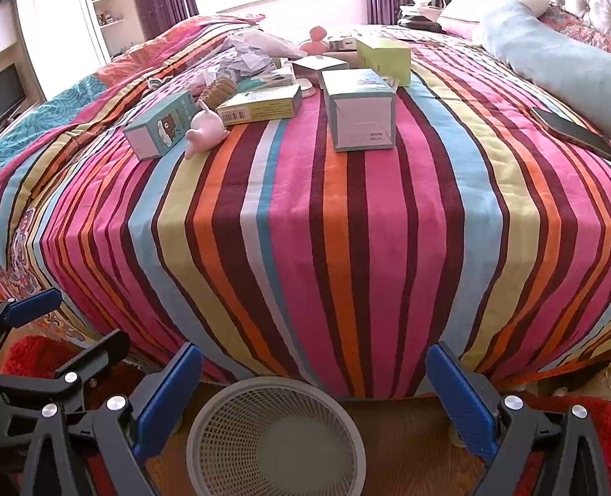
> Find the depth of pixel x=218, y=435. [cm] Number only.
31.8
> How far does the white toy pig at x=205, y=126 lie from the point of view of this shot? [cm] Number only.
22.4
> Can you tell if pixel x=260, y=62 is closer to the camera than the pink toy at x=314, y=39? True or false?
True
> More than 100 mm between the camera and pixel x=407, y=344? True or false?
True
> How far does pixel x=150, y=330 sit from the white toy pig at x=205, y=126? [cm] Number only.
23.7
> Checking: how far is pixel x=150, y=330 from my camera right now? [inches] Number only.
11.1
